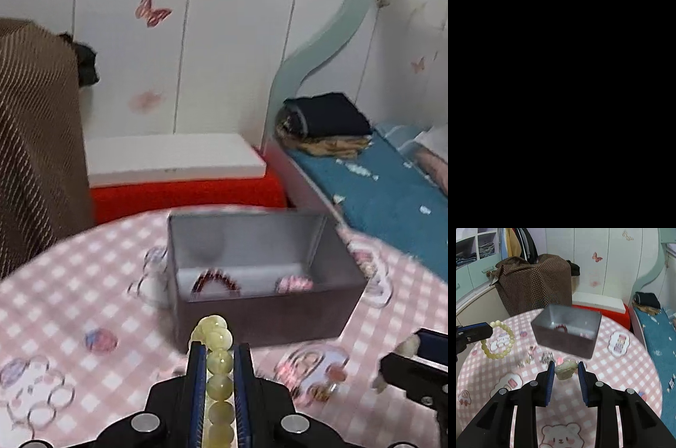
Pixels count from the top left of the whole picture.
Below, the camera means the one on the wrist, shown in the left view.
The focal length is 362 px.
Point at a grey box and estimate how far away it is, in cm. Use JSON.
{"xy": [264, 308], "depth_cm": 24.6}
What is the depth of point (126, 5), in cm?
98.0
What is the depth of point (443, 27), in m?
1.207
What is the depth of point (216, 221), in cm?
30.5
